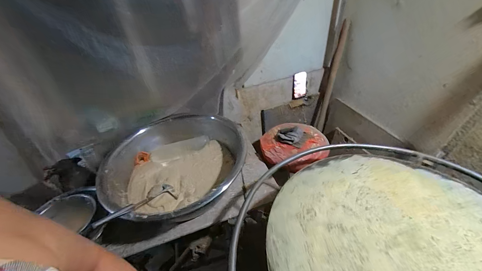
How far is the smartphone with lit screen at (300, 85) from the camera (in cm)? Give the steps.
Edge pixels: (300, 71), (299, 98)
True size ≈ 16.0 cm
Apparent size = sqrt((300 - 299)^2 + (98 - 71)^2) = 27 px
Focal length ≈ 210 px
Distance = focal length * true size / apparent size = 210 * 16.0 / 27 = 124.4 cm
